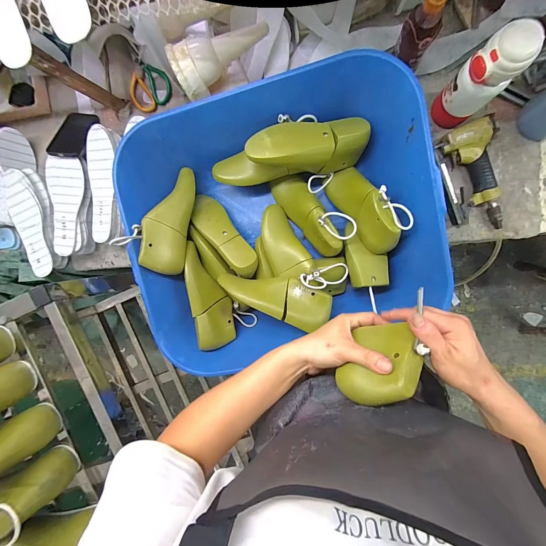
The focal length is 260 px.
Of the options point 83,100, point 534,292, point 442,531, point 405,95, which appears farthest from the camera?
point 534,292

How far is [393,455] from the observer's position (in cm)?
21.4

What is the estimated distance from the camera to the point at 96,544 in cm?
20.7

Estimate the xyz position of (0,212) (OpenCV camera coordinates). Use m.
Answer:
(-0.744, -0.164, 0.701)

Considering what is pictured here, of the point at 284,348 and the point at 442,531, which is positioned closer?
the point at 442,531

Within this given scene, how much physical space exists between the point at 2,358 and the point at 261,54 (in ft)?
2.53

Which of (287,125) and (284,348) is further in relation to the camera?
(287,125)

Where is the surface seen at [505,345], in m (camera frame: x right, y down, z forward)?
(1.100, 0.345, 1.216)

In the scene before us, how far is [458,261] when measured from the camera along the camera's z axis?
4.026ft

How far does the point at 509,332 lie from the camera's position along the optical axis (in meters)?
1.21

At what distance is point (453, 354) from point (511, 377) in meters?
1.40

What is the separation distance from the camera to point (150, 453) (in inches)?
10.90

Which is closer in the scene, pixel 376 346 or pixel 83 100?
pixel 376 346

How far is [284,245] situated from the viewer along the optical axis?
568mm

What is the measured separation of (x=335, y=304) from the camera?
620 millimetres

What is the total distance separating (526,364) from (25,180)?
2.02m

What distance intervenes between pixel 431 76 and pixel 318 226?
1.397 feet

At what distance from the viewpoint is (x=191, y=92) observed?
0.47 m

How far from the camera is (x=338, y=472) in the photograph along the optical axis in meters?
0.20

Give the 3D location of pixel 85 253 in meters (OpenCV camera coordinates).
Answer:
(-0.502, -0.053, 0.689)

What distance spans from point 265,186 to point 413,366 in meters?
0.49

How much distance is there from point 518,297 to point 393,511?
1485mm

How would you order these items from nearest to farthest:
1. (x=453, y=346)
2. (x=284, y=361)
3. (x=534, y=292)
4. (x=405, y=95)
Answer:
(x=453, y=346), (x=284, y=361), (x=405, y=95), (x=534, y=292)
